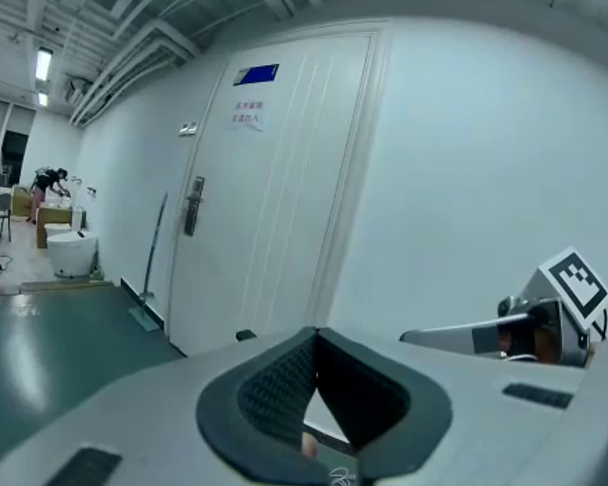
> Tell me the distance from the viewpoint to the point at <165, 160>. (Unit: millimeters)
~1373 millimeters
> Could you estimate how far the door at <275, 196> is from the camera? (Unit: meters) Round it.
~0.93 meters
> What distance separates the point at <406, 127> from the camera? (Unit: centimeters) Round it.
~70 centimeters
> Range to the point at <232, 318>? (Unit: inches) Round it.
~41 inches
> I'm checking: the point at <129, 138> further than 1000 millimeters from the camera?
Yes
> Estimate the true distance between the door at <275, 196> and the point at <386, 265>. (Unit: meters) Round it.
~0.56 meters
